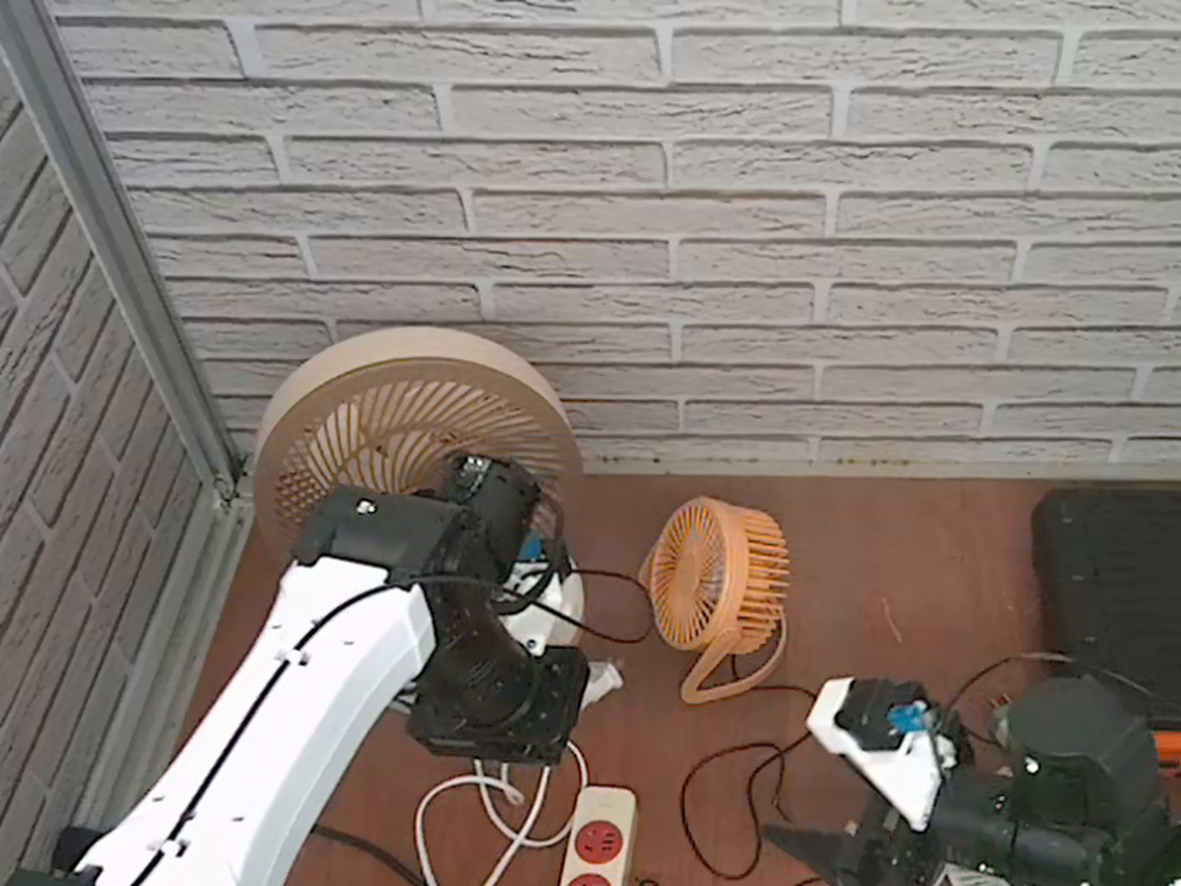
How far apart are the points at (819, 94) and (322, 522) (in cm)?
58.2
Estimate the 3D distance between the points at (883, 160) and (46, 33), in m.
0.639
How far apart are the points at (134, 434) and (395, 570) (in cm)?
68.5
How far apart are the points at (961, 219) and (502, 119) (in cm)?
38.9
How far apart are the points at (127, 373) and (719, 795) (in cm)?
64.6
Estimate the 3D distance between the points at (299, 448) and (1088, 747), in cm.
56.2
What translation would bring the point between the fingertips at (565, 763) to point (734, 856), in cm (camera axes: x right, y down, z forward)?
11.2, 9.4, 14.6
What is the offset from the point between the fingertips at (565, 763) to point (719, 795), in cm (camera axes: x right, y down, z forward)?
9.9, 5.2, 18.0
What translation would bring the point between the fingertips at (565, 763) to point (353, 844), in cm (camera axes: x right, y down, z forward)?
-18.6, 8.3, 13.8
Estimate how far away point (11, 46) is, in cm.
89.7
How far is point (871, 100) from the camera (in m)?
0.967
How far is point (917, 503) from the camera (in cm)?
121.1
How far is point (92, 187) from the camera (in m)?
0.986
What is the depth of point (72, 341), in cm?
100.2
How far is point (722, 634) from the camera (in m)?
0.995
